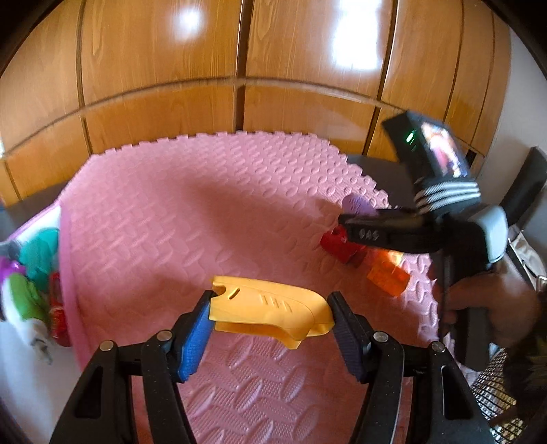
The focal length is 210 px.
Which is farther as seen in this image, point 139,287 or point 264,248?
point 264,248

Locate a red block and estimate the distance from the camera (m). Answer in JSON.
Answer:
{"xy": [338, 244], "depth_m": 0.200}

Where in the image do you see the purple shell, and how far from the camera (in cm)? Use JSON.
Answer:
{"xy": [357, 207], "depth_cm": 23.0}

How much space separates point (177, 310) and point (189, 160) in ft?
0.865

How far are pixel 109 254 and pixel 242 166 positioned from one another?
23.1 cm

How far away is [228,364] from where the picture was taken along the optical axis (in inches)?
4.88

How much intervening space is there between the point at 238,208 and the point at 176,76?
34.6cm

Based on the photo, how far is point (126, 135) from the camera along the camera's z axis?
0.355 meters

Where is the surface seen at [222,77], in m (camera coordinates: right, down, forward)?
(-0.105, -0.343, 0.342)

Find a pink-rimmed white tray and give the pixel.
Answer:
(65, 273)

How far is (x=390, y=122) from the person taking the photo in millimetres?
116

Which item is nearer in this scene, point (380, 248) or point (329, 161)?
point (380, 248)

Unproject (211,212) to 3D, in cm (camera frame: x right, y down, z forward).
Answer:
(-7.0, -2.9, 23.4)

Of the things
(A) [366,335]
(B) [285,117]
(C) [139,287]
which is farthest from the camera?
(B) [285,117]

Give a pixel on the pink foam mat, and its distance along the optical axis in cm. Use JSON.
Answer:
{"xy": [171, 222], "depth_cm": 21.5}

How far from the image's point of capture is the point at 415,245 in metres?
0.113

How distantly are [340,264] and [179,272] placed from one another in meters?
0.153

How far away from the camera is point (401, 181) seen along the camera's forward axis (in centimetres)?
43.3

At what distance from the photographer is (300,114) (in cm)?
45.1

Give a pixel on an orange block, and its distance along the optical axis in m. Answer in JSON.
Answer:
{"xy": [388, 275], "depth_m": 0.173}

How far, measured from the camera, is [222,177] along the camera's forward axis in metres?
0.290

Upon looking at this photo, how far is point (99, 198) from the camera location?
0.230m
